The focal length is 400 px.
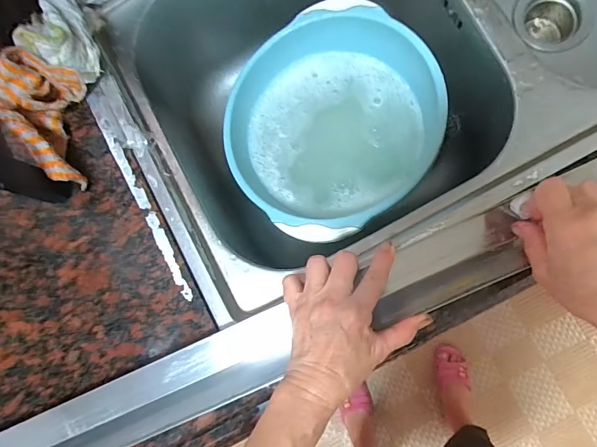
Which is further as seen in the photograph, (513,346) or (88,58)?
(513,346)

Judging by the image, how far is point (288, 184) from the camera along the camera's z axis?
1.806 ft

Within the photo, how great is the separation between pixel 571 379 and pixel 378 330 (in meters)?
1.053

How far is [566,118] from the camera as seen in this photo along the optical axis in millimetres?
376

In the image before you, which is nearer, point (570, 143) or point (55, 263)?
point (570, 143)

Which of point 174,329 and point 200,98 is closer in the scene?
point 174,329

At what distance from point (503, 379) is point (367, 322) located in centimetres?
97.2

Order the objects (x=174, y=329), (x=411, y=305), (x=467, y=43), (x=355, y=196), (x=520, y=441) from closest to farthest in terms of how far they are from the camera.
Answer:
(x=411, y=305) < (x=174, y=329) < (x=467, y=43) < (x=355, y=196) < (x=520, y=441)

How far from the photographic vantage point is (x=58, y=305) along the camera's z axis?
42.6 centimetres

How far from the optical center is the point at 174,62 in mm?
570

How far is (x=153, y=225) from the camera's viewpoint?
16.88 inches

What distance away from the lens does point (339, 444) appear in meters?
1.096

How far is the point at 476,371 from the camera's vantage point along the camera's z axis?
104.5 cm

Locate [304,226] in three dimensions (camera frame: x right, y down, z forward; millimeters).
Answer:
(9, 6, 471)

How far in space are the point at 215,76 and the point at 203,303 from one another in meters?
0.388

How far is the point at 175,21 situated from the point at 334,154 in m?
0.274

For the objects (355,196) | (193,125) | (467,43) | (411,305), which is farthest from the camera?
(193,125)

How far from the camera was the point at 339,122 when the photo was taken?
55.8 cm

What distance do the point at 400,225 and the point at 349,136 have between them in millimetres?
202

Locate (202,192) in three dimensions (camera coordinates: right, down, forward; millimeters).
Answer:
(-105, -32, 461)

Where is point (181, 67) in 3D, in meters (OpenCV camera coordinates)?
(-0.156, -0.208, 0.581)

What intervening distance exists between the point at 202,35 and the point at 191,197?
0.985 feet

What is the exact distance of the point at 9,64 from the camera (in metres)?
0.429
